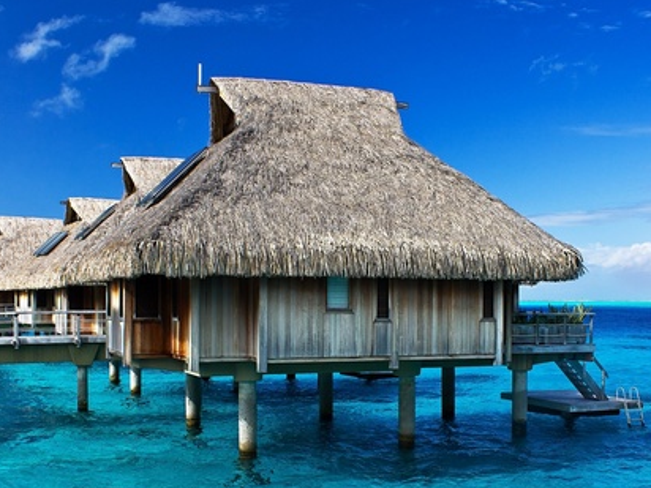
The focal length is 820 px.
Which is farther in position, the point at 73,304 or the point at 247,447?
the point at 73,304

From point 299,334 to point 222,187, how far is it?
362 cm

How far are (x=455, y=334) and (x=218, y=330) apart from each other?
5.43 metres

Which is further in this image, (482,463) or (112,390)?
(112,390)

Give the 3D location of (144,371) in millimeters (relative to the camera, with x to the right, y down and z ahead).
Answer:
(-8782, 6221, 39796)

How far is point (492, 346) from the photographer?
62.5 ft

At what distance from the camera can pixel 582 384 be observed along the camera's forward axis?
2460 cm

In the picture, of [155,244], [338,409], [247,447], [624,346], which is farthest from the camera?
[624,346]

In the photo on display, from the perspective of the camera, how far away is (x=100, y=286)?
27.0m

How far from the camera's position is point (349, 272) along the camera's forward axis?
55.0ft

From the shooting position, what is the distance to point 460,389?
36194 mm

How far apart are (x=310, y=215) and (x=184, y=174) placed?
5.07 m

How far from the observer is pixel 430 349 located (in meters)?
18.4

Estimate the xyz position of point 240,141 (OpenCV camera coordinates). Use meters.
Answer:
(-2.00, -2.43, 19.43)

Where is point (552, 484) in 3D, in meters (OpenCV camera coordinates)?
(5.00, 5.29, 17.78)

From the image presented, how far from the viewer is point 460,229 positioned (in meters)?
18.3

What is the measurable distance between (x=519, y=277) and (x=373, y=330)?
3.45 meters

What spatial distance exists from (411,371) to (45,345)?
9.97 metres

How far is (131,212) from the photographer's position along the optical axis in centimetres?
2305

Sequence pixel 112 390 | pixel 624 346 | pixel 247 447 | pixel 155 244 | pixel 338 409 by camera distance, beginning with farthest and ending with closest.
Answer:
pixel 624 346, pixel 112 390, pixel 338 409, pixel 247 447, pixel 155 244

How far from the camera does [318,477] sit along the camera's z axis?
1797 centimetres

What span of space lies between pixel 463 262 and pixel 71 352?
11.5m

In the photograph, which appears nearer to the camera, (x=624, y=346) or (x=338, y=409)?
(x=338, y=409)
